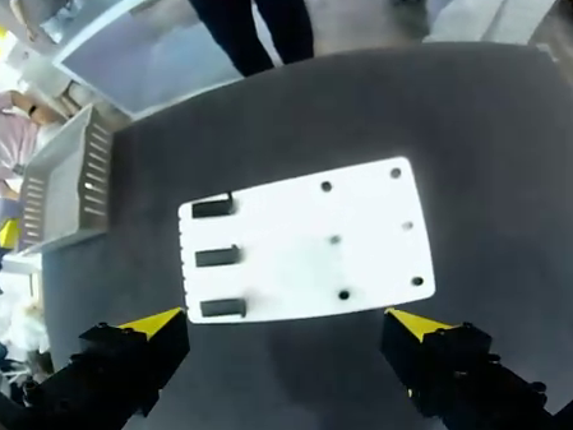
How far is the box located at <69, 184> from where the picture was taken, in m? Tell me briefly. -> From where the picture was taken, the box located at <69, 184> is about 0.464m away.
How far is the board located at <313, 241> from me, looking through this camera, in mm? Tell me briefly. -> The board located at <313, 241> appears at a camera distance of 293mm.
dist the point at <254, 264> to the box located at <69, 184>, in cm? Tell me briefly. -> The straight-line distance between the point at <254, 264> and the box located at <69, 184> is 49.8cm.
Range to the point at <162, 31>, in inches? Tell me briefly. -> From where the picture was taken, the point at <162, 31> is about 61.8in away.
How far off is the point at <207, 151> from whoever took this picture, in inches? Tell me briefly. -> Looking through the camera, the point at <207, 151> is about 14.3in away.
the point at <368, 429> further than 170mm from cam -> yes
